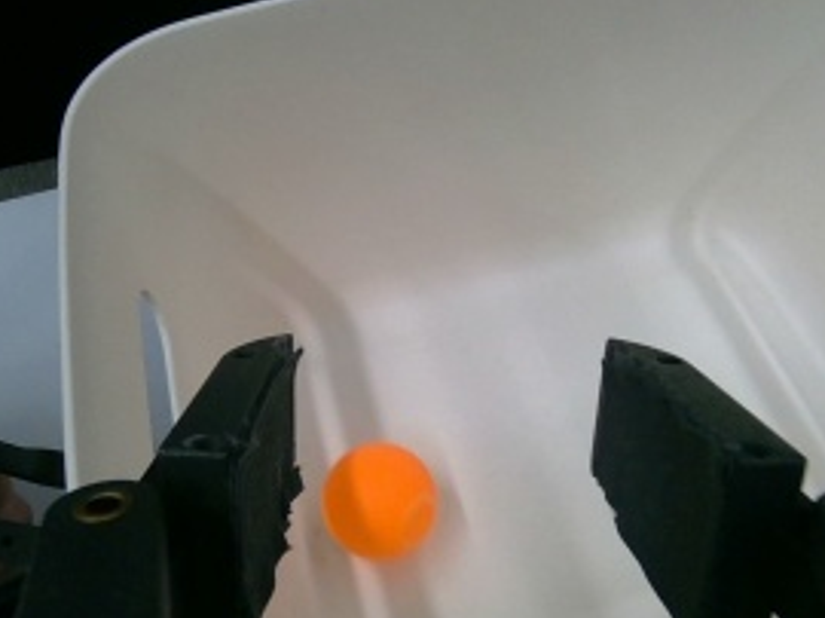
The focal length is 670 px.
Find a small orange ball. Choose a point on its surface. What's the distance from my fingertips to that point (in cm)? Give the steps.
Where the fingertips would meet: at (433, 375), depth ≈ 11.2 cm
Small orange ball: at (377, 500), depth ≈ 23.4 cm
Ahead = object depth − fingertip depth = 23.4 − 11.2 = 12.2 cm
Right of the fingertips ≈ -1.0 cm
Down from the fingertips ≈ 5.1 cm
Total distance = √(ahead² + right² + down²) = √(12.2² + (-1.0)² + 5.1²) = 13.3 cm
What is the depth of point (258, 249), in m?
0.25
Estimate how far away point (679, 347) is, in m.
0.28
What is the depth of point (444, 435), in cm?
27.0
